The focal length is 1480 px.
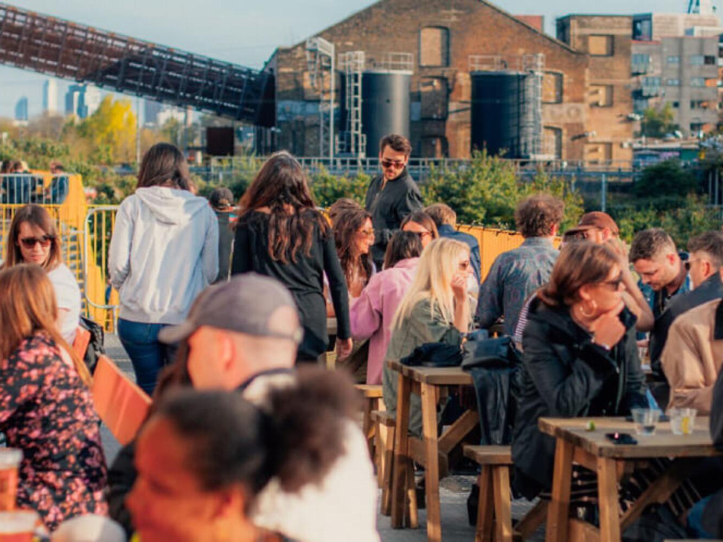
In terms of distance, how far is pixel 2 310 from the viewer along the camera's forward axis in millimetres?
5247

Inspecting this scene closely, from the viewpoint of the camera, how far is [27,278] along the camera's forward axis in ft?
17.5

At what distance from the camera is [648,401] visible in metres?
6.50

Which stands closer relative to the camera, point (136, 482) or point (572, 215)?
point (136, 482)

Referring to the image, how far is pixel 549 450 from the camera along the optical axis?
6272 mm

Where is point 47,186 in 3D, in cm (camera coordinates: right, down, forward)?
(-566, -153, 2691)

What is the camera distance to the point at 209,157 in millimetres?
70380

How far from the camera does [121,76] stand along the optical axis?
64706 mm

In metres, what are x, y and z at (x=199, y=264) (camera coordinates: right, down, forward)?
(-0.87, -0.04, 8.05)

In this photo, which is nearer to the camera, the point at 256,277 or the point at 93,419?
the point at 256,277

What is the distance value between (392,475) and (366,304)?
4.10 feet

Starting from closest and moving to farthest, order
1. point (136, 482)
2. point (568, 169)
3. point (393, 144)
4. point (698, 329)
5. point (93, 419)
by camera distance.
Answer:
point (136, 482) < point (93, 419) < point (698, 329) < point (393, 144) < point (568, 169)

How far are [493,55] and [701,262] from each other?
70.0 m

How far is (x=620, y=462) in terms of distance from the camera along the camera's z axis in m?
5.63

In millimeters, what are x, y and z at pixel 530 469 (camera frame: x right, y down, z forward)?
(724, 851, 6340)

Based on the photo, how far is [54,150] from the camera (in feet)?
204

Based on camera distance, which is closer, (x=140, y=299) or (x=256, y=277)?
(x=256, y=277)

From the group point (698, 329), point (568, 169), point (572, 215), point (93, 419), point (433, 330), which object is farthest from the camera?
point (568, 169)

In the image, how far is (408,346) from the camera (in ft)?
25.8

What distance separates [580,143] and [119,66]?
86.5 feet

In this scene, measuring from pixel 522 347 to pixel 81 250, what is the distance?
13148mm

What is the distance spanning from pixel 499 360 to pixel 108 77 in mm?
59169

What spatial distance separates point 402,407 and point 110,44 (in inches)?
2290
